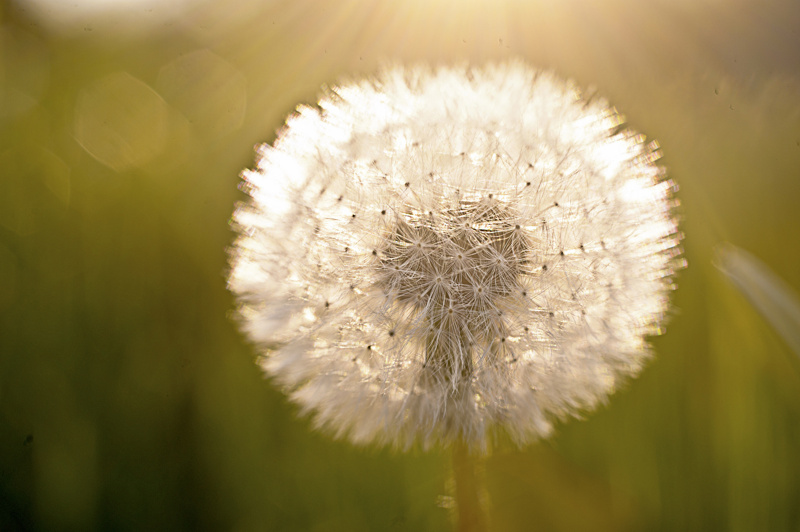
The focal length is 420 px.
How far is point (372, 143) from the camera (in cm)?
4.3
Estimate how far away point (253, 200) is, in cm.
4.7
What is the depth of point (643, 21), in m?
0.058
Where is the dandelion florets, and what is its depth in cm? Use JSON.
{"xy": [453, 255], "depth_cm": 4.0}
